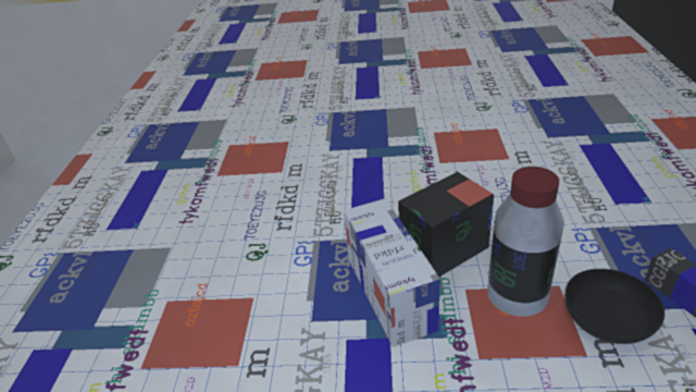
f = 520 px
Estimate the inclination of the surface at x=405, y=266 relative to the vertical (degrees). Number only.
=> 90
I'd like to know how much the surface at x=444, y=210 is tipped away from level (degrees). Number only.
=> 0
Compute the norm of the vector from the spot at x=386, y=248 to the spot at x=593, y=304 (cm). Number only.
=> 16.3
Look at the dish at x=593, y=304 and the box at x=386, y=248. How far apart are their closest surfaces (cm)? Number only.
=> 9.4
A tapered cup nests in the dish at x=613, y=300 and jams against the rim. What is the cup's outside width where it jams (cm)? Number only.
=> 6.3
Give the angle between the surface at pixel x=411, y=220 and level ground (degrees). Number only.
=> 90
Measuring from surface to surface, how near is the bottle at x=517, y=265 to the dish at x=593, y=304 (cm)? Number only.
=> 1.0
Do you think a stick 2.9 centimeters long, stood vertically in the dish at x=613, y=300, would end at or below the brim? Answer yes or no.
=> no
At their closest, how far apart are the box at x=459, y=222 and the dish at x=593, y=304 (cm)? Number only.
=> 7.4
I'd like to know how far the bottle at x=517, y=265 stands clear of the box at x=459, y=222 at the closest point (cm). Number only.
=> 2.7
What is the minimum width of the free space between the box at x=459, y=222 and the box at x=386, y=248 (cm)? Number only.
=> 0.7
